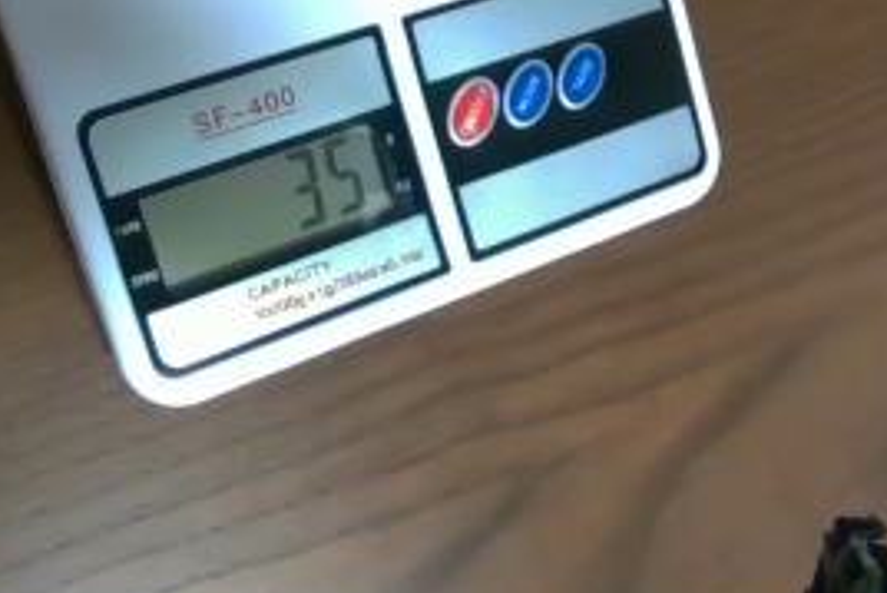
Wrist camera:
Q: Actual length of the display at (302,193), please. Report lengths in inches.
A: 2.0 inches, roughly.
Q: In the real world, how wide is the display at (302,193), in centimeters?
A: roughly 1.9 centimeters
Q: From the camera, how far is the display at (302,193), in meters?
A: Roughly 0.223 meters.
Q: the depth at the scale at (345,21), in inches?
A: Estimated at 8.9 inches.
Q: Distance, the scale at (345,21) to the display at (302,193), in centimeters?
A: I get 3.7 centimeters.
